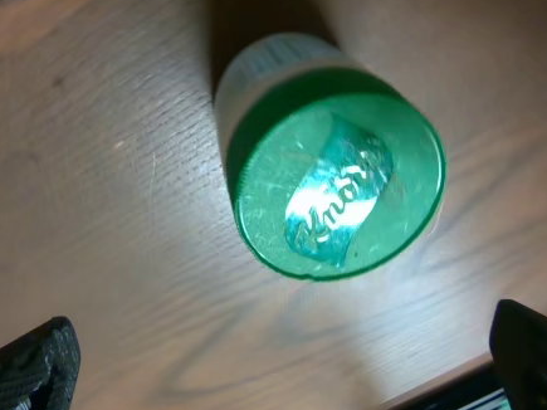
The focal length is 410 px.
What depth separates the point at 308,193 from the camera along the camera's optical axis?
4.86 inches

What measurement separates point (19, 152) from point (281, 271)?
0.133 meters

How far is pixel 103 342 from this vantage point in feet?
0.833

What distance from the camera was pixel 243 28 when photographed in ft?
0.557

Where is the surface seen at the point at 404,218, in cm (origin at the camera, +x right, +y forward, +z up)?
(4.3, 13.4, -0.4)

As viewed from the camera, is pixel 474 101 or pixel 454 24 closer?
pixel 454 24

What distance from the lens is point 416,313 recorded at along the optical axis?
294 millimetres

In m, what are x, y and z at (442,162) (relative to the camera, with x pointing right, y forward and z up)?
(0.053, 0.127, 0.013)

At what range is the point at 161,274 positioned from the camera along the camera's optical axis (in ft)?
0.765

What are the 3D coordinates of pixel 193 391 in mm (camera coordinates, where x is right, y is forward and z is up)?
(-58, 295, -134)

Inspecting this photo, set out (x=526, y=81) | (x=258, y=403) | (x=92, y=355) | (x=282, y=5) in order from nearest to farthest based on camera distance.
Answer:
(x=282, y=5), (x=526, y=81), (x=92, y=355), (x=258, y=403)

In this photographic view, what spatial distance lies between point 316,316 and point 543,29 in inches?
8.13

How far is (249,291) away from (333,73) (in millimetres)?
164

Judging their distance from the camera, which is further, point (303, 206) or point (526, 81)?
point (526, 81)

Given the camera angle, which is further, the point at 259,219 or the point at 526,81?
the point at 526,81

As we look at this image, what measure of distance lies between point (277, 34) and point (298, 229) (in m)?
0.091

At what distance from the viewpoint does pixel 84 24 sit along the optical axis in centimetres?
15.9

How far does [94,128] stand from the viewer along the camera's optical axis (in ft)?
0.596

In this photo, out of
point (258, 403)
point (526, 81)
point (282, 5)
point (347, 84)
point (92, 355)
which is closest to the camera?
point (347, 84)

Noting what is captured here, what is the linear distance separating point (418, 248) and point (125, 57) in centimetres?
19.9

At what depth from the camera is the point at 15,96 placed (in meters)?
0.168

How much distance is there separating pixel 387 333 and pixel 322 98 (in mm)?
236

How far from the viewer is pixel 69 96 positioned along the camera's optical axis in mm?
172
